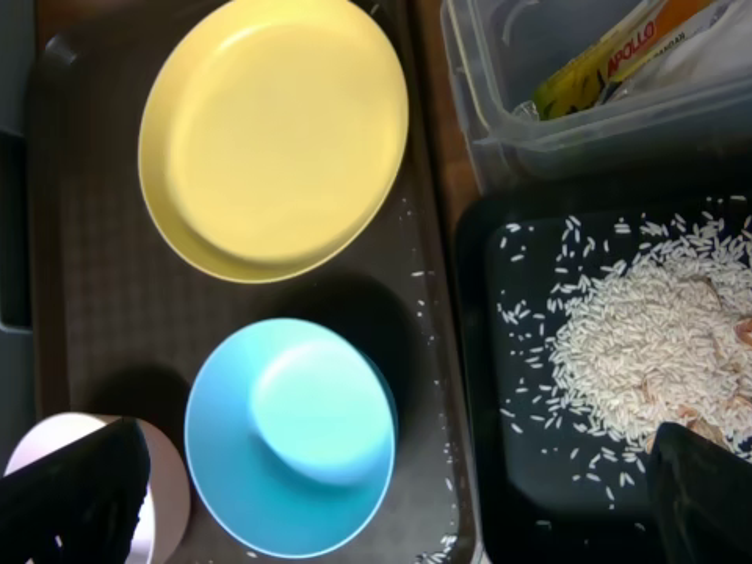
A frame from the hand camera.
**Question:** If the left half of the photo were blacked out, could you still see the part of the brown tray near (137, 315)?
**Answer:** no

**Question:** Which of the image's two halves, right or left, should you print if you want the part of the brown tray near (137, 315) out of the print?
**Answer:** right

